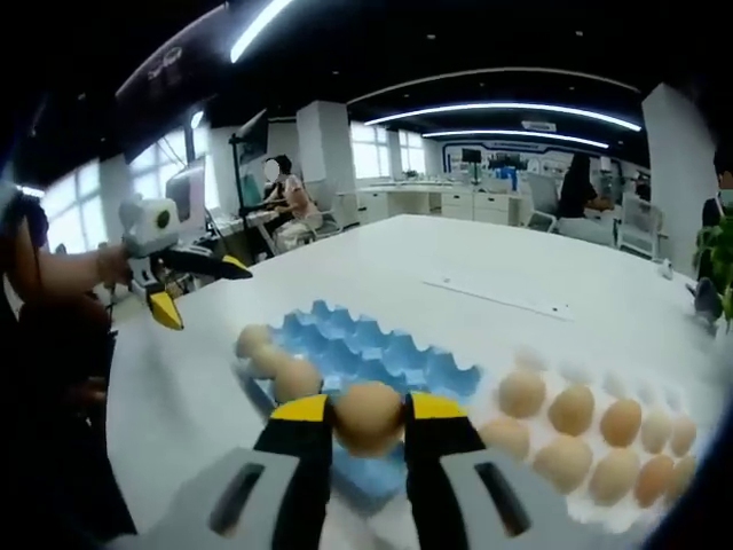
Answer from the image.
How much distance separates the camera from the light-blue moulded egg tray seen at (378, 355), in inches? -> 8.3 inches
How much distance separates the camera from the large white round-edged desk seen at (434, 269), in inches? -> 18.6 inches
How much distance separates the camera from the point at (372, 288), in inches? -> 16.7 inches
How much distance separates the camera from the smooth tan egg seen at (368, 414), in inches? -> 3.8 inches
